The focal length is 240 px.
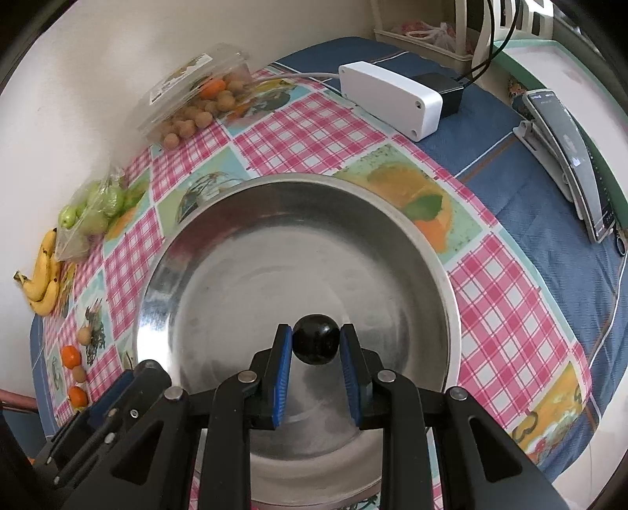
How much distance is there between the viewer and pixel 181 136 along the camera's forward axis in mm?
274

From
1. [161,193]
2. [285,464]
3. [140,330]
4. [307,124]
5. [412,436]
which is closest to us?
[412,436]

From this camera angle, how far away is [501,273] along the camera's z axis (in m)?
0.134

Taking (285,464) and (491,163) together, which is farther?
(491,163)

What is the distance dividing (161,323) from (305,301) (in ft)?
0.421

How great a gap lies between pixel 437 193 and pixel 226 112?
0.299 m

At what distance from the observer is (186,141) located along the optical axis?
283mm

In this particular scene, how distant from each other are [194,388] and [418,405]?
175 mm

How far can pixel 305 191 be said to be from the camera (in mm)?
163

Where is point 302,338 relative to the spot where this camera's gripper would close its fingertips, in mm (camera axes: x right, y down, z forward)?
(-6, -2, -11)

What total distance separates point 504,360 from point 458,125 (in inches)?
8.80

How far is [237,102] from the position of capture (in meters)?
0.280

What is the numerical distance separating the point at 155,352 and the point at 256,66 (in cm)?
46.4

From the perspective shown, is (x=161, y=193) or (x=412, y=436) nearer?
(x=412, y=436)

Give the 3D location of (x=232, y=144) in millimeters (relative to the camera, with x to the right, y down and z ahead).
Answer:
(-93, -144, 240)

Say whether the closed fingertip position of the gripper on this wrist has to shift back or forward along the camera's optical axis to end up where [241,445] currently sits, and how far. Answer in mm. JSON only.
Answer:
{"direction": "back", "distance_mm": 80}

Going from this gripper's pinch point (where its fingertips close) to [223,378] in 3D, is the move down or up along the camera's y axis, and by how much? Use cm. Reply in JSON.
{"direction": "down", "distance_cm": 4.7}

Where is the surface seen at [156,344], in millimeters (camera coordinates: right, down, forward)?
(-133, 64, 166)

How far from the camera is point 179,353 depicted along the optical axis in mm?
175

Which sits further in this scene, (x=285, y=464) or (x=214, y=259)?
(x=214, y=259)

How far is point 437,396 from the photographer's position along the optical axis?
0.234 ft

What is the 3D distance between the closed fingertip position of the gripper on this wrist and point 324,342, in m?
0.014

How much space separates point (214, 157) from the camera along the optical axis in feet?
0.789

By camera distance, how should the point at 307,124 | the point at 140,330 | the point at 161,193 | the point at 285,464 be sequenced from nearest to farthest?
the point at 285,464 < the point at 140,330 < the point at 307,124 < the point at 161,193

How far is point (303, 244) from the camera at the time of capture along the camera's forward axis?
7.04 inches

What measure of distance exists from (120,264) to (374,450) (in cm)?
32.9

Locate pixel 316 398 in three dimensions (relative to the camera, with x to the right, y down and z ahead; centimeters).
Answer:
(0.2, 8.6, 14.4)
